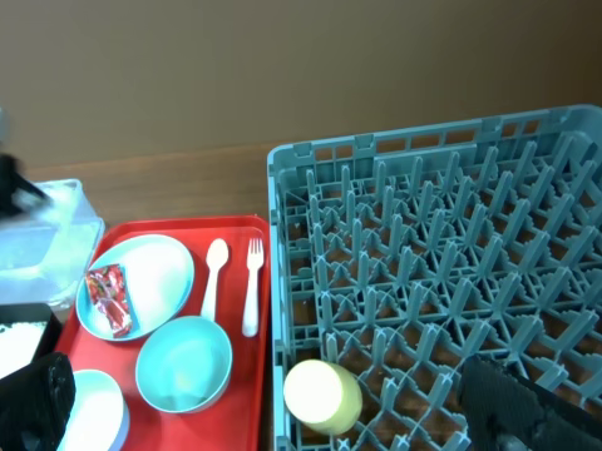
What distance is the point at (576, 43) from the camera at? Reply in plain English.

The point at (576, 43) lies at roughly 0.685m from the camera.

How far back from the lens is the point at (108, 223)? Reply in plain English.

From where the picture was taken, the point at (108, 223) is about 0.712m away.

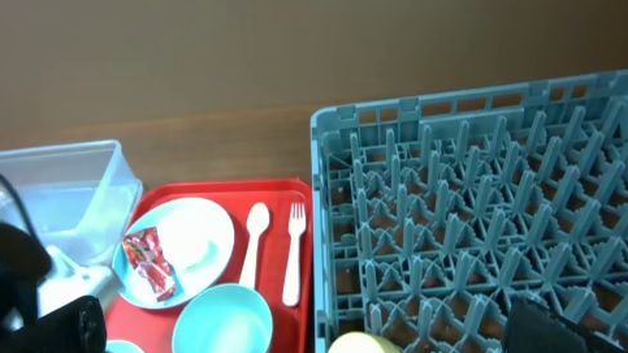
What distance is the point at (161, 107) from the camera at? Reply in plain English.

The point at (161, 107) lies at roughly 0.847m from the camera.

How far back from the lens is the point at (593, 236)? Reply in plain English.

From where the picture was taken, the point at (593, 236) is about 0.534m away.

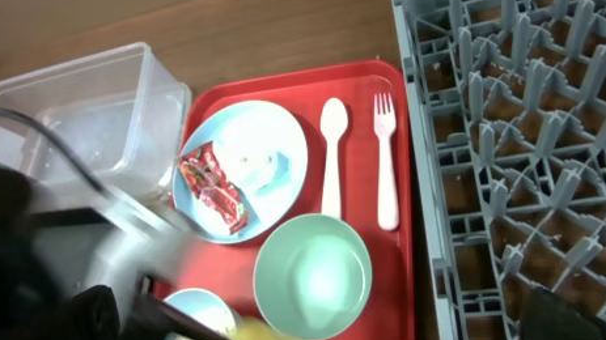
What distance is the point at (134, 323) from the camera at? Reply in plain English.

The point at (134, 323) lies at roughly 0.240m from the camera.

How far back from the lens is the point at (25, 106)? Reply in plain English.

From where the picture was taken, the point at (25, 106) is about 0.687m away.

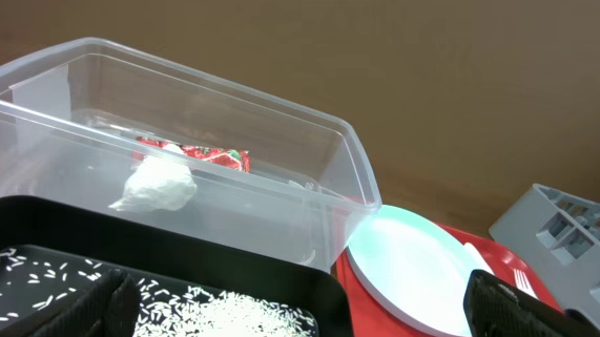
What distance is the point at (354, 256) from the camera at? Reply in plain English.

The point at (354, 256) lies at roughly 0.358m from the camera.

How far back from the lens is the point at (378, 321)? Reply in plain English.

From where the picture was taken, the point at (378, 321) is about 0.314m away.

